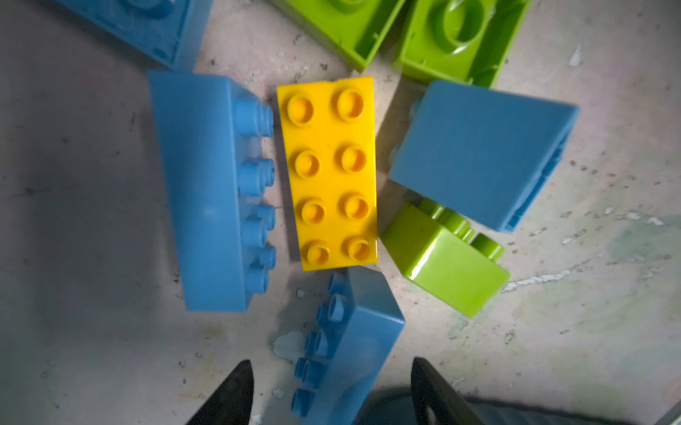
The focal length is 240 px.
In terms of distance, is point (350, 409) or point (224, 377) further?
point (224, 377)

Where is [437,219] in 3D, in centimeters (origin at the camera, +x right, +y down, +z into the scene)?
(3.6, -0.4, 8.2)

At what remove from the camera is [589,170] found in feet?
0.324

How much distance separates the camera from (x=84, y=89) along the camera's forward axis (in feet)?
0.266

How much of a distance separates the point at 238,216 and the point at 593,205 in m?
0.145

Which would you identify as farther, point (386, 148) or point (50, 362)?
point (50, 362)

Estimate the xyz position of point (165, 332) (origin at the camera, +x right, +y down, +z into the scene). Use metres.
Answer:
(-0.082, 0.046, 0.117)

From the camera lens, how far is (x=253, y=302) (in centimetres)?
11.3

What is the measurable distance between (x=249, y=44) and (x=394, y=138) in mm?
58

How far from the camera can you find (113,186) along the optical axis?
0.093m

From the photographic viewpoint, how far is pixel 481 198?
0.227ft

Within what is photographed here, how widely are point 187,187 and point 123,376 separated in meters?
0.123

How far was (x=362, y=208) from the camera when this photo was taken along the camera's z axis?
0.090m

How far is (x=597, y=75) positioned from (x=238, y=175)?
0.130 m

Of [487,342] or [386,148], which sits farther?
[487,342]

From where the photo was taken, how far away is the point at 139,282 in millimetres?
107

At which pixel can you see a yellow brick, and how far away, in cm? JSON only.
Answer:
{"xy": [332, 173], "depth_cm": 8.5}

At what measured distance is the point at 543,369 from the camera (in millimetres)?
137
